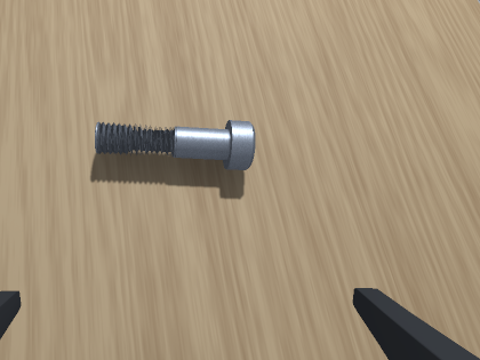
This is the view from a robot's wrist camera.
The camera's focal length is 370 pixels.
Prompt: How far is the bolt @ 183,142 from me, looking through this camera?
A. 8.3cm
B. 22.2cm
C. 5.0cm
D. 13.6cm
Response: B

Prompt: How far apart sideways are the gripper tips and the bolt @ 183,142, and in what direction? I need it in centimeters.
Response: left 0.2cm

